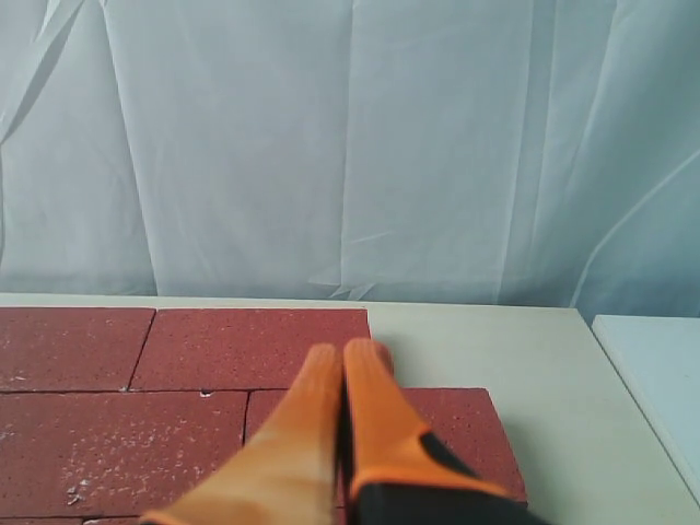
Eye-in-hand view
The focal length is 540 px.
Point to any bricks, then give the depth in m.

(257, 348), 0.565m

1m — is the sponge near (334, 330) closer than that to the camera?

Sponge not visible.

